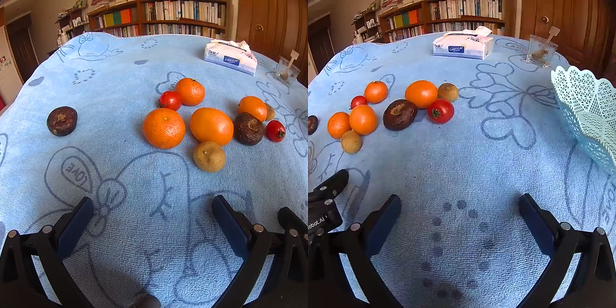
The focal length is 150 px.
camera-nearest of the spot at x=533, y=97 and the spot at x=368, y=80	The spot at x=533, y=97
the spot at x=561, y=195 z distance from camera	0.106 m
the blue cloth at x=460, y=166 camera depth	0.126 m
